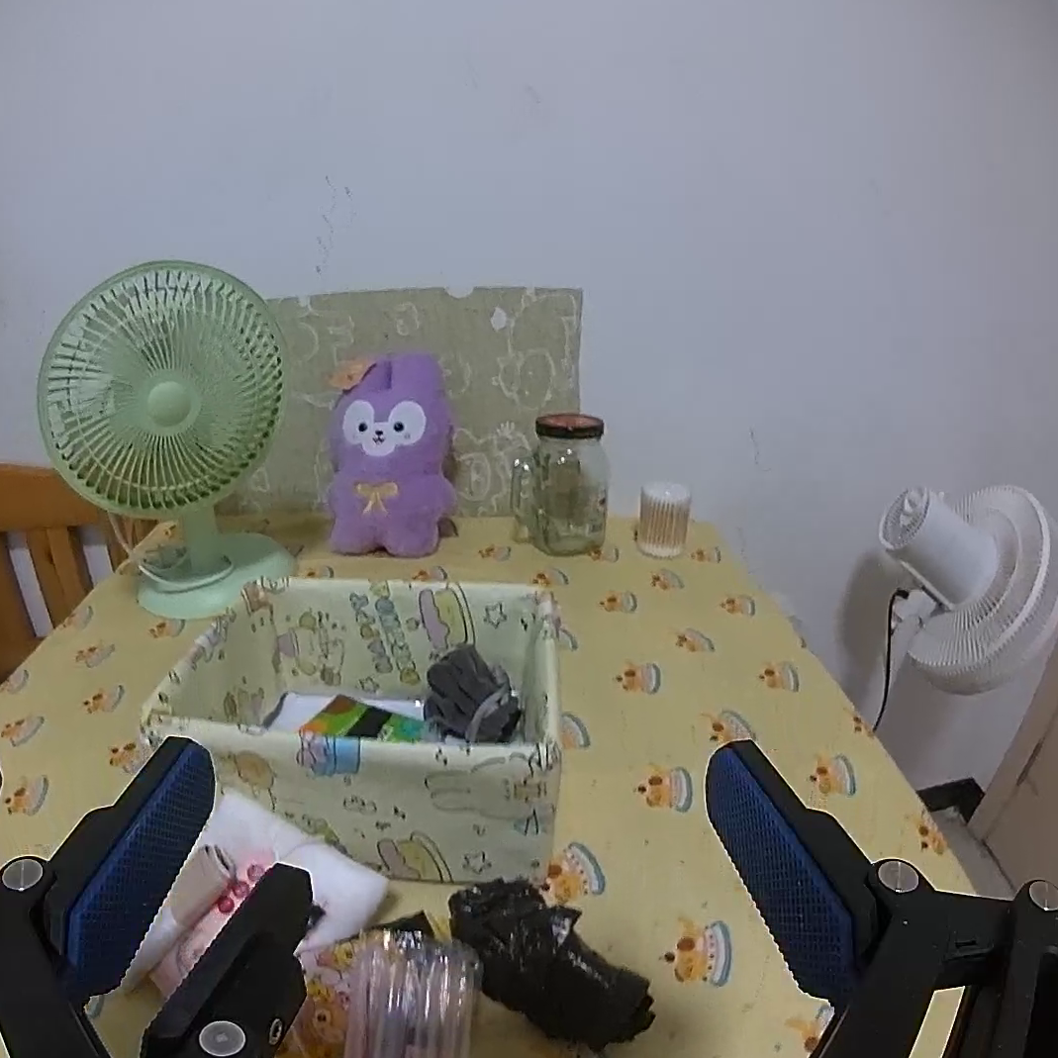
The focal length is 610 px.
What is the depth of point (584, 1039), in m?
0.191
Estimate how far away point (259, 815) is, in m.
0.255
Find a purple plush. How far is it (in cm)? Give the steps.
Location: (390, 469)
Opposite edges: (330, 455), (448, 455)
Size in the image = 448 - 330 = 118 px
True size ≈ 12.9 cm
Distance from the camera = focal length · true size / size in the image = 610 · 12.9 / 118 = 66.7 cm
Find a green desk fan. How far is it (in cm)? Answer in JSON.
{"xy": [167, 420], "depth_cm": 42.0}
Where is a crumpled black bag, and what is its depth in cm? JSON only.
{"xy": [548, 964], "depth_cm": 20.5}
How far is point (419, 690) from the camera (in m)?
0.396
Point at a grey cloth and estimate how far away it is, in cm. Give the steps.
Location: (469, 692)
Opposite edges: (427, 692), (515, 692)
Size in the image = 515 - 427 = 88 px
True size ≈ 5.3 cm
Distance from the camera = focal length · true size / size in the image = 610 · 5.3 / 88 = 36.7 cm
